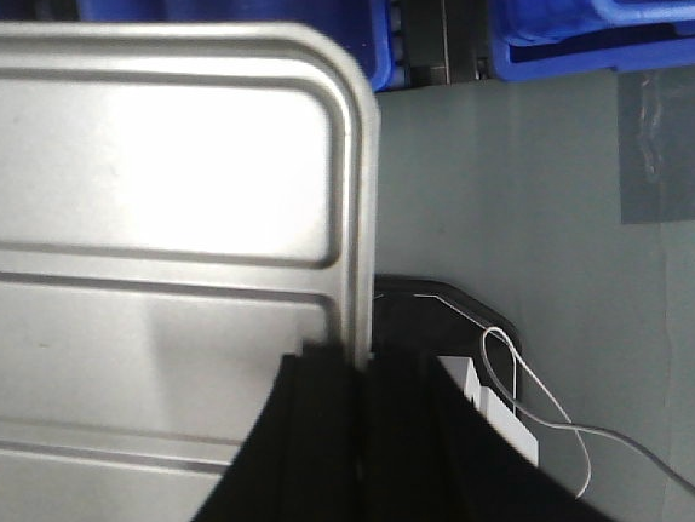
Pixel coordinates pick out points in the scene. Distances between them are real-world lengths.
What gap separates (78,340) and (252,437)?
0.248 ft

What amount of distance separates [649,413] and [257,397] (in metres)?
0.93

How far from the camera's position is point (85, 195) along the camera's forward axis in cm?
13.8

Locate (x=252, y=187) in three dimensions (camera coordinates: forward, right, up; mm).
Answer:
(133, -21, 17)

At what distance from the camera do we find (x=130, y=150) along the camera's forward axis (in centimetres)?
13.4

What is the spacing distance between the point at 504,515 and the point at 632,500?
1187 mm

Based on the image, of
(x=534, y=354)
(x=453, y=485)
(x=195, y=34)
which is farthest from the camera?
(x=534, y=354)

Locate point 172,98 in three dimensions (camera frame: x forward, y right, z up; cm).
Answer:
(12.9, -3.8, 3.6)

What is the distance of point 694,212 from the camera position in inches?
35.72

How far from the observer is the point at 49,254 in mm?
143

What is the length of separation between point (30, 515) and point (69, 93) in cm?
11.7

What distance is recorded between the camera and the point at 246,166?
0.433 feet

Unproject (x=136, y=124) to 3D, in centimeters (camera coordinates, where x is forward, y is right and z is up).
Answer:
(13.2, -4.7, 3.0)

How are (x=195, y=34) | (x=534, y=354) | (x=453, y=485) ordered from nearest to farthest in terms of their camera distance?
(x=453, y=485) → (x=195, y=34) → (x=534, y=354)

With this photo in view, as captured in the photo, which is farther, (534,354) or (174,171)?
(534,354)

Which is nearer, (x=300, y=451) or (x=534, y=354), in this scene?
(x=300, y=451)

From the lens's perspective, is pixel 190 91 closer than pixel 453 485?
No

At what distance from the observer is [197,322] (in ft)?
0.47

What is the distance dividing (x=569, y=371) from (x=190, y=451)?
0.91 m

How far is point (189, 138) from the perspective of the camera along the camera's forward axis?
0.432 ft

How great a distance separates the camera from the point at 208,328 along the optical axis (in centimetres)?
14.3

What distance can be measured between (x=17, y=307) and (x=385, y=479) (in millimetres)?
108

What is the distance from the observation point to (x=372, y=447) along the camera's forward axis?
0.304 ft
